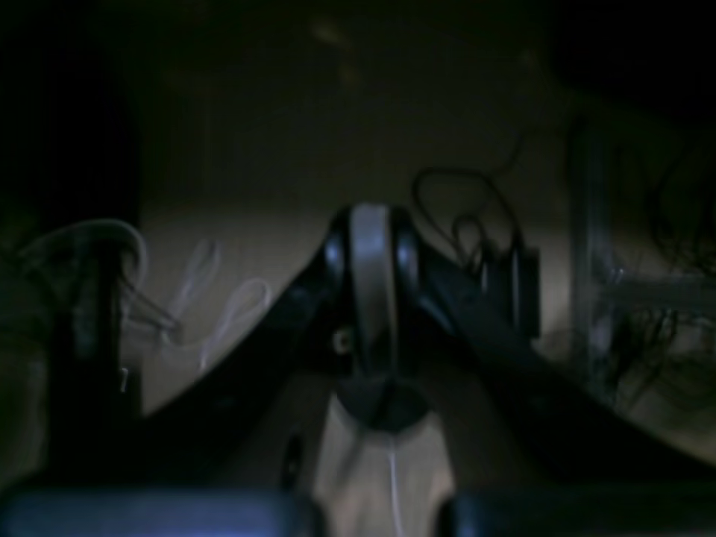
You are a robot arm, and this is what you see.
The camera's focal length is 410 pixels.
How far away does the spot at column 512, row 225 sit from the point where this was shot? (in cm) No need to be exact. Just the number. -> 53
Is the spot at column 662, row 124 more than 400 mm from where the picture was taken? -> Yes
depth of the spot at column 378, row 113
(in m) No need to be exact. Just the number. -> 0.48
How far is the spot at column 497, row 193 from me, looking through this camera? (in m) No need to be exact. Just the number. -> 0.52
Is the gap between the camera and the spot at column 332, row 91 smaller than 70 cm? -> Yes
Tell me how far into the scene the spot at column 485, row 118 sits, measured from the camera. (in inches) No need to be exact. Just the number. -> 20
